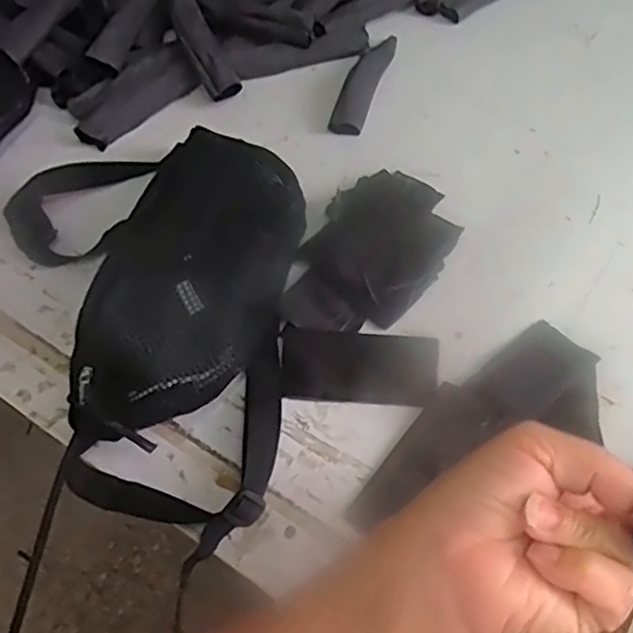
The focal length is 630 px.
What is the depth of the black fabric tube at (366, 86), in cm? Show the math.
Opposite edges: (391, 35), (347, 135)
Real size: about 10.5 cm
Apparent size = sqrt((391 - 347)^2 + (135 - 35)^2) = 109 px
Depth = focal length * real size / apparent size = 630 * 10.5 / 109 = 60.7 cm
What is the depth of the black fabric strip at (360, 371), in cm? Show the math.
Opposite edges: (281, 361), (437, 374)
Real size: about 11.6 cm
Apparent size = sqrt((437 - 281)^2 + (374 - 361)^2) = 157 px
Depth = focal length * real size / apparent size = 630 * 11.6 / 157 = 46.5 cm
